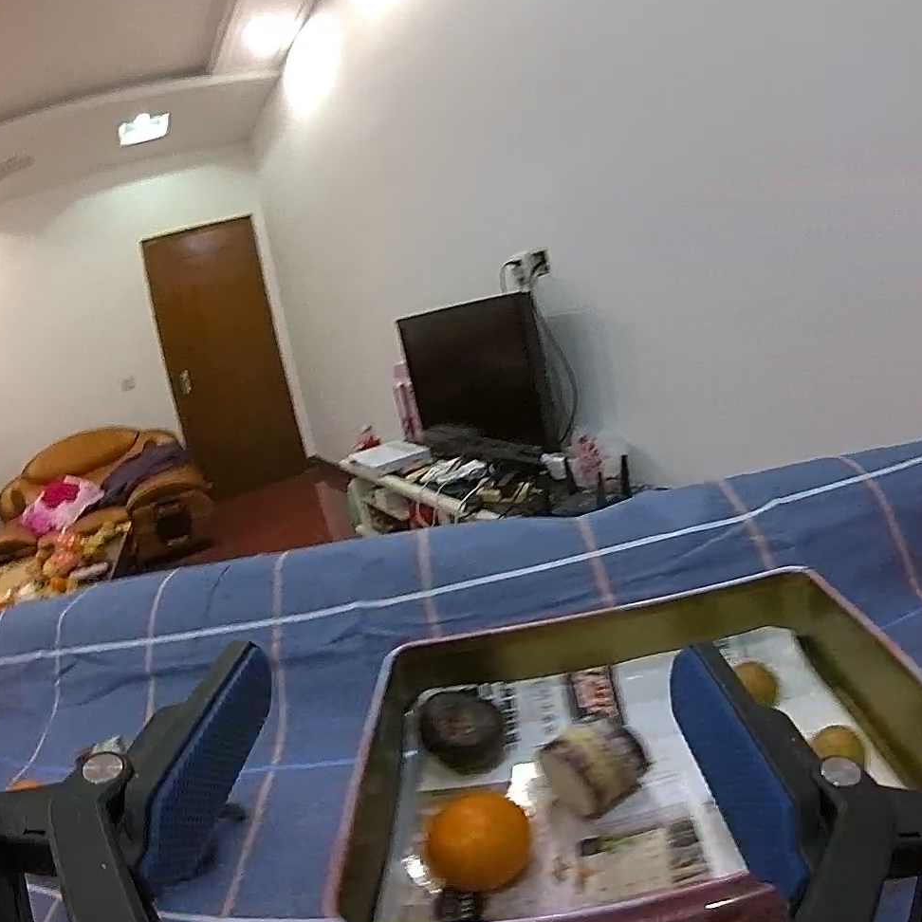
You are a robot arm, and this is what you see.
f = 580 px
Prompt: Please work out how wide the dark round fruit at <459, 729> is. Give it in cm.
Response: about 4 centimeters

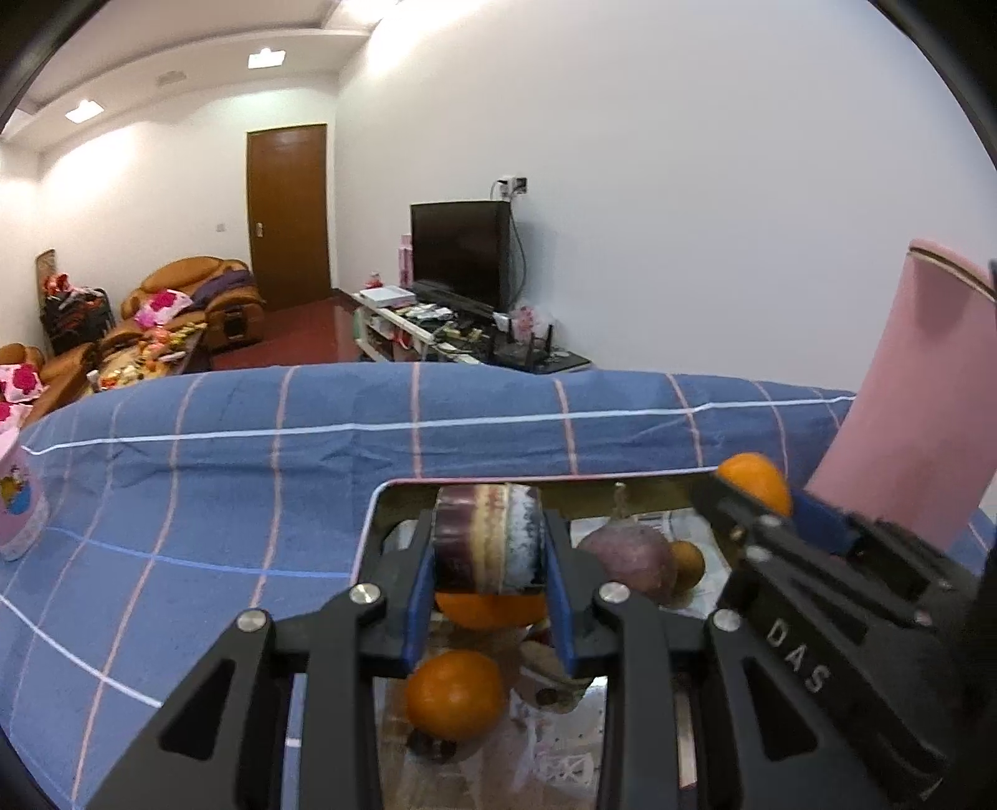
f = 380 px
Prompt: Please work out how wide the dark purple banded fruit at <485, 552> is. Give it in cm.
Response: about 3 centimeters

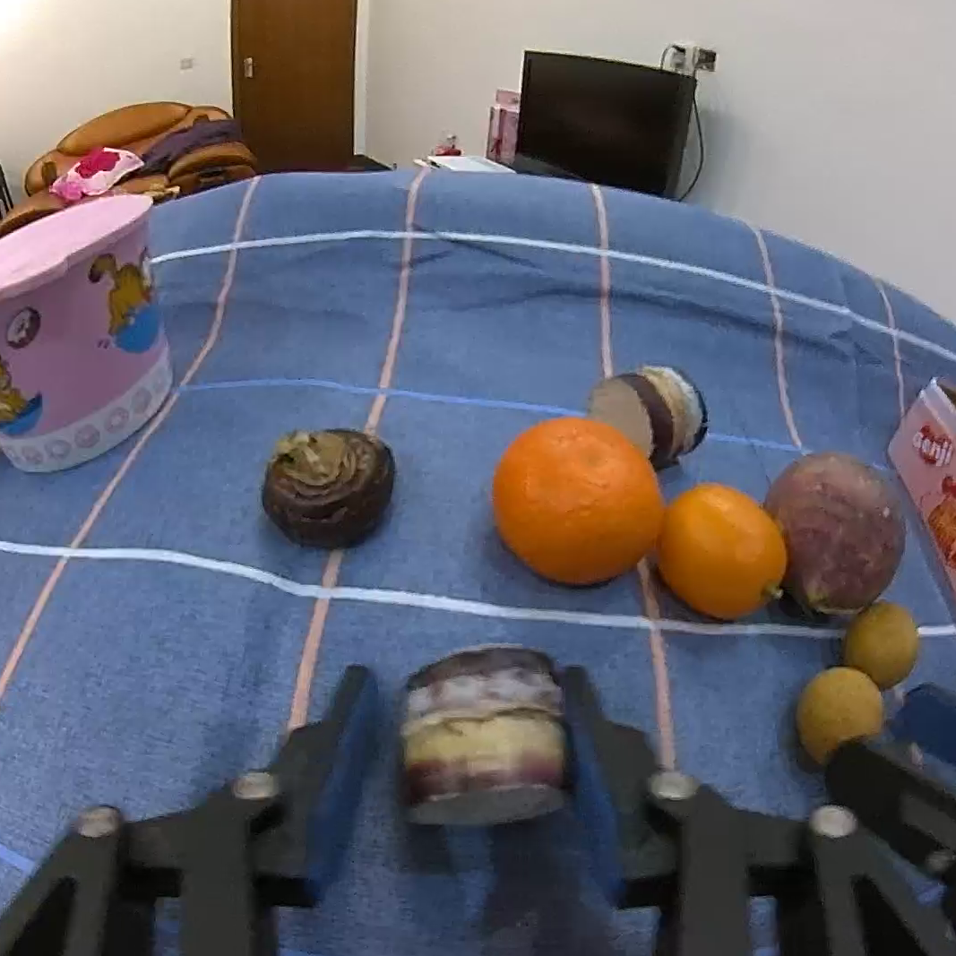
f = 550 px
Prompt: Please work out how wide the chocolate cake at <486, 738> is. Give it in cm.
Response: about 3 centimeters

